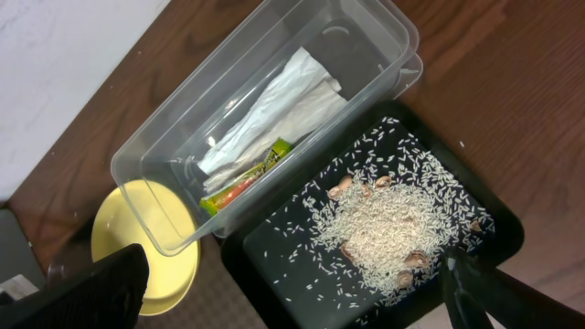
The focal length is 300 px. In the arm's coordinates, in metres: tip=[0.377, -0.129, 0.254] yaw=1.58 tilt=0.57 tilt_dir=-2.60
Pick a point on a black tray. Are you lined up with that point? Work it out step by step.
Black tray: at (312, 313)
Where the gripper would land: (360, 206)
Gap right in the image ≈ -0.057 m
Gap up in the image ≈ -0.129 m
Image right, in the arm's axes = (cos(yaw), sin(yaw)) = (cos(1.58), sin(1.58)) = (-0.009, 1.000)
Image up, in the arm's axes = (-sin(yaw), cos(yaw)) = (-1.000, -0.009)
Move = gap right * image right + gap up * image up = -0.057 * (-0.009, 1.000) + (-0.129) * (-1.000, -0.009) = (0.130, -0.056) m
Target = tip + move = (0.377, -0.129) + (0.130, -0.056) = (0.507, -0.185) m
Length of the move = sqrt(0.130^2 + (-0.056)^2) = 0.142 m
Lined up (within 0.02 m)? 0.142 >= 0.02, so no
